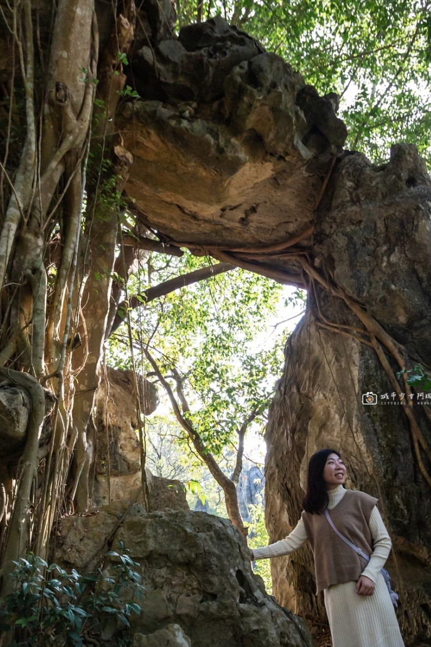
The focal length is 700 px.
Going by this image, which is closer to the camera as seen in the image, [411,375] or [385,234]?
[411,375]

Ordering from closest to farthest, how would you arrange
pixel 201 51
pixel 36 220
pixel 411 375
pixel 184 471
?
pixel 411 375
pixel 36 220
pixel 201 51
pixel 184 471

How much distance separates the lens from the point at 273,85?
544 cm

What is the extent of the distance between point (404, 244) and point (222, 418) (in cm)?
378

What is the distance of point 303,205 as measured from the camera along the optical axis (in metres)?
6.30

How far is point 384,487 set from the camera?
5.08 metres

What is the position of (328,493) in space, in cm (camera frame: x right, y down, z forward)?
(61, 92, 373)

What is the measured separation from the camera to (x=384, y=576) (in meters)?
3.54

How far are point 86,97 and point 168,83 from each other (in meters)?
1.35

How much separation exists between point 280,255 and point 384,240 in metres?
1.01

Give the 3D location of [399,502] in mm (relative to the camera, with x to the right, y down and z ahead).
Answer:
(1325, 1297, 4998)

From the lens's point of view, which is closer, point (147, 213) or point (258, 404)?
point (147, 213)

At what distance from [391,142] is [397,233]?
2365 millimetres

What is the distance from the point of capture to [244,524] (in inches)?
339

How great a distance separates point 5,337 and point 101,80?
219 cm

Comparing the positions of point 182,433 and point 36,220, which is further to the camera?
point 182,433

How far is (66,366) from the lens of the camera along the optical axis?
13.0 ft

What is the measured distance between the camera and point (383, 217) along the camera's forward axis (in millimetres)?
5920

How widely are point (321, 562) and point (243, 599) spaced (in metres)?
0.50

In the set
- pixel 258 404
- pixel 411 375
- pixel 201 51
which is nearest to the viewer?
pixel 411 375

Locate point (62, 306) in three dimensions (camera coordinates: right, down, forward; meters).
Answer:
(-0.85, -0.09, 3.88)

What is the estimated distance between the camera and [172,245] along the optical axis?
21.4ft

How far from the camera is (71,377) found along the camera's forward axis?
13.7 ft
